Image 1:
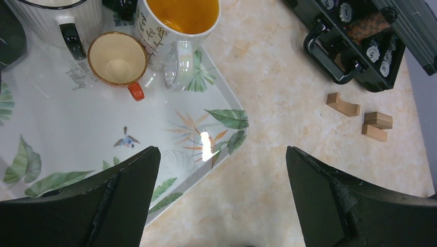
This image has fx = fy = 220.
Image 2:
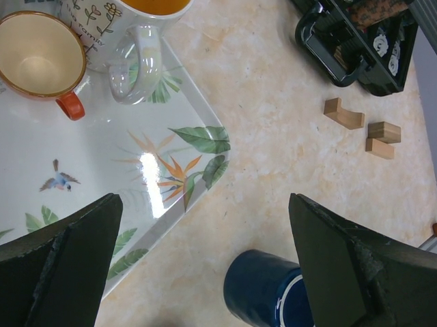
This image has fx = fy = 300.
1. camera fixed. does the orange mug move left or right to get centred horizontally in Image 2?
right
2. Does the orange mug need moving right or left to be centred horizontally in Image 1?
right
